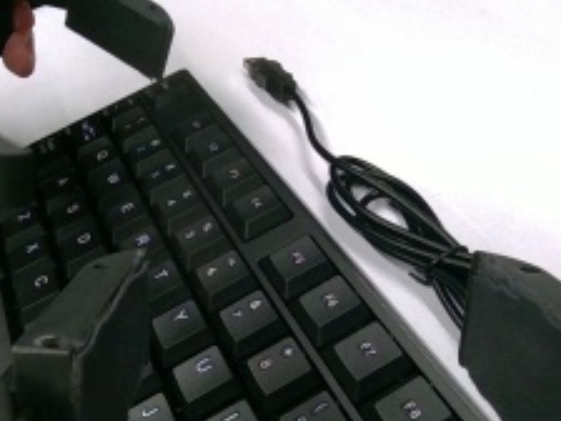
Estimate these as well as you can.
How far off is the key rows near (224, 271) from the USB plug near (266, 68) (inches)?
5 in

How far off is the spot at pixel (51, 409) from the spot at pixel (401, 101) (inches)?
9 in

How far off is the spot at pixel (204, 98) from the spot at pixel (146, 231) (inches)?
3 in

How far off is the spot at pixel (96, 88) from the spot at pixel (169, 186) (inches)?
5 in

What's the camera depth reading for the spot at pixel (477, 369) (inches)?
4 in

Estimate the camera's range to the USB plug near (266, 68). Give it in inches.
11 in

